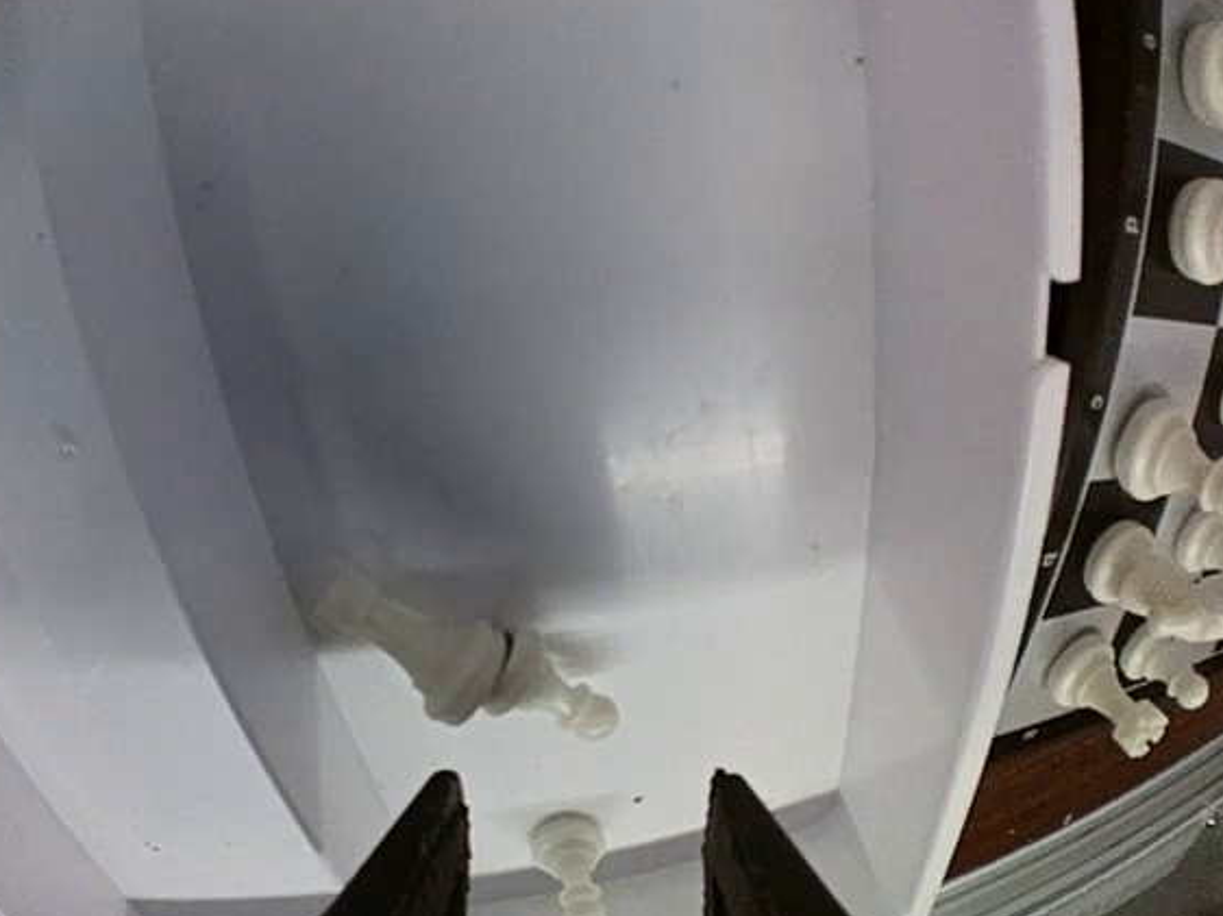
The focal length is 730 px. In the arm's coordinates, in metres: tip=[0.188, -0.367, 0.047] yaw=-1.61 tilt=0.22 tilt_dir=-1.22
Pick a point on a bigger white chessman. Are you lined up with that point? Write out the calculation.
Bigger white chessman: at (442, 651)
Going straight down, the gripper lands at: (557, 686)
Gap right in the picture ~ -0.019 m
Gap up in the picture ~ 0.014 m
Picture right, in the arm's axes = (cos(yaw), sin(yaw)) = (cos(-1.61), sin(-1.61)) = (-0.039, -0.999)
Picture up, in the arm's axes = (-sin(yaw), cos(yaw)) = (0.999, -0.039)
Move = gap right * picture right + gap up * picture up = -0.019 * (-0.039, -0.999) + 0.014 * (0.999, -0.039) = (0.015, 0.018) m
New position = tip + move = (0.188, -0.367) + (0.015, 0.018) = (0.203, -0.349) m
Distance to move = sqrt(0.015**2 + 0.018**2) = 0.023 m
Lined up (within 0.02 m)? 0.023 >= 0.02, so no
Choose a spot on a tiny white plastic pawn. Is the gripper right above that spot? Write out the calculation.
Tiny white plastic pawn: at (566, 856)
Going straight down, the gripper lands at: (557, 686)
Gap right in the picture ~ 0.001 m
Gap up in the picture ~ -0.043 m
Picture right, in the arm's axes = (cos(yaw), sin(yaw)) = (cos(-1.61), sin(-1.61)) = (-0.039, -0.999)
Picture up, in the arm's axes = (-sin(yaw), cos(yaw)) = (0.999, -0.039)
Move = gap right * picture right + gap up * picture up = 0.001 * (-0.039, -0.999) + (-0.043) * (0.999, -0.039) = (-0.043, 0.001) m
New position = tip + move = (0.188, -0.367) + (-0.043, 0.001) = (0.145, -0.366) m
Distance to move = sqrt((-0.043)**2 + 0.001**2) = 0.043 m
Lined up (within 0.02 m)? 0.043 >= 0.02, so no
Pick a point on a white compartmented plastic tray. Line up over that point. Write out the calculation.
White compartmented plastic tray: at (932, 429)
Going straight down, the gripper lands at: (557, 686)
Gap right in the picture ~ 0.053 m
Gap up in the picture ~ 0.048 m
Picture right, in the arm's axes = (cos(yaw), sin(yaw)) = (cos(-1.61), sin(-1.61)) = (-0.039, -0.999)
Picture up, in the arm's axes = (-sin(yaw), cos(yaw)) = (0.999, -0.039)
Move = gap right * picture right + gap up * picture up = 0.053 * (-0.039, -0.999) + 0.048 * (0.999, -0.039) = (0.046, -0.055) m
New position = tip + move = (0.188, -0.367) + (0.046, -0.055) = (0.234, -0.422) m
Distance to move = sqrt(0.046**2 + (-0.055)**2) = 0.072 m
Lined up to begin with (within 0.02 m)? 0.072 >= 0.02, so no
